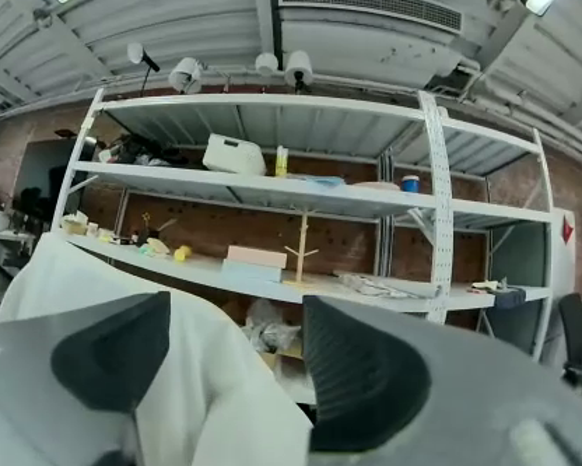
Operator: Guess how far the wall near (213, 224) is from the lens. Measure in metres.
Robot: 1.42
Operator: The spot at pixel (251, 30) — depth (metres)?
Robot: 1.23
Operator: How far does the spot at pixel (370, 132) lie from the point of view of this shot (metres)?
Robot: 1.12
Operator: Need depth of the spot at pixel (185, 219) from the camera. Measure in metres.
Robot: 1.41
Operator: Checking: how far is the spot at pixel (339, 224) from my camera right now (metres)?
Robot: 1.48
